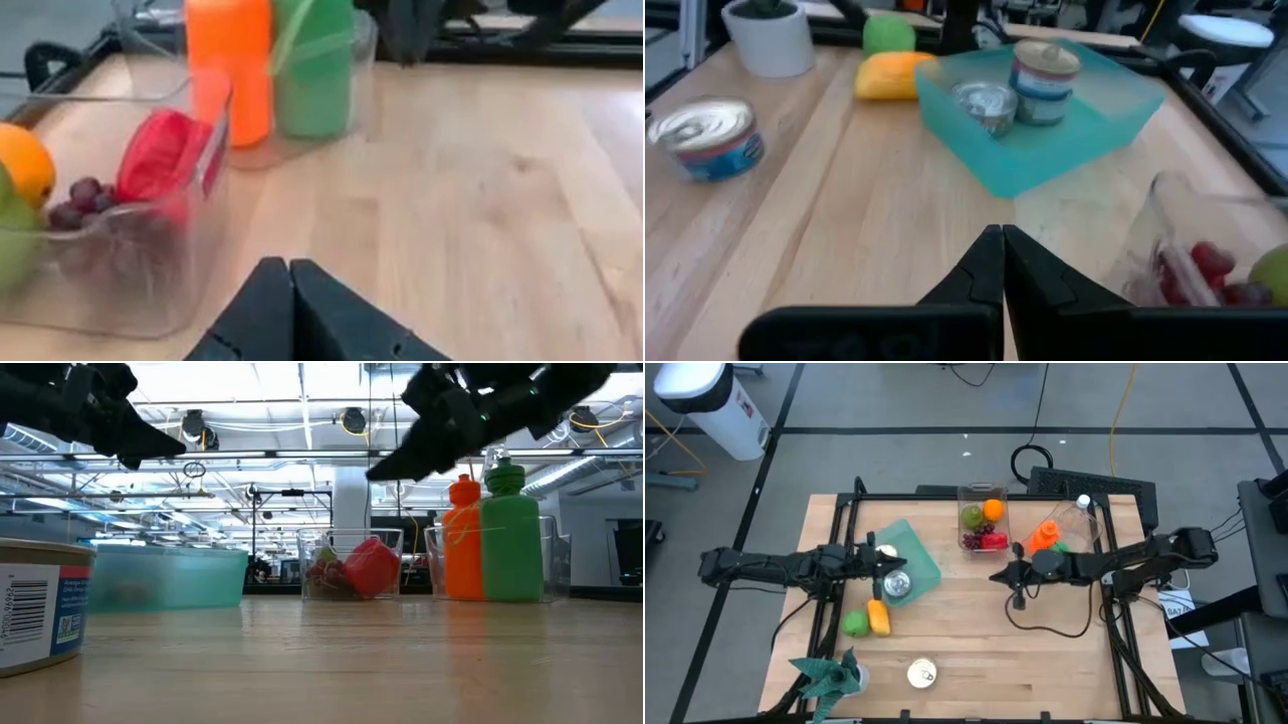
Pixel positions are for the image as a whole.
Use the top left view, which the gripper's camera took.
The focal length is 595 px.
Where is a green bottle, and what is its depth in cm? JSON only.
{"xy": [319, 50], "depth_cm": 48.7}
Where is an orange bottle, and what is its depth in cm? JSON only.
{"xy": [228, 24], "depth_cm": 47.1}
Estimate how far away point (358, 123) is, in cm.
56.7
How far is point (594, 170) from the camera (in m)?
0.481
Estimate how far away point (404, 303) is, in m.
0.369
